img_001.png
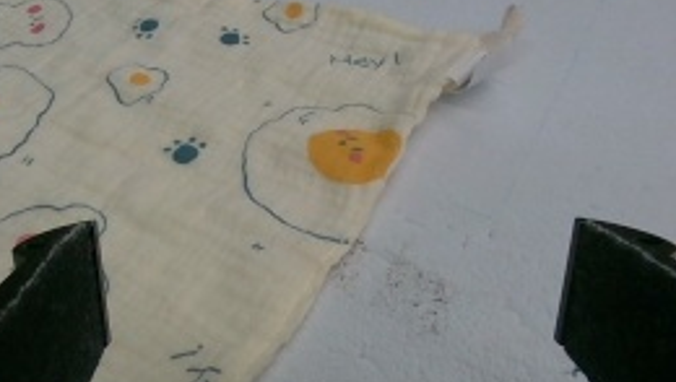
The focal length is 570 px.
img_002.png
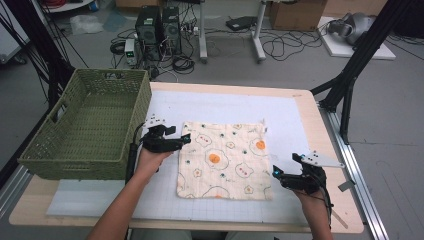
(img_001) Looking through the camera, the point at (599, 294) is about 9.2 cm away.
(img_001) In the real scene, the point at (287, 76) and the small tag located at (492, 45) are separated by 9.7 cm, point to point.
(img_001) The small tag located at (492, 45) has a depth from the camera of 27.6 cm.
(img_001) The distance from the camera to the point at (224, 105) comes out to 24.1 cm.
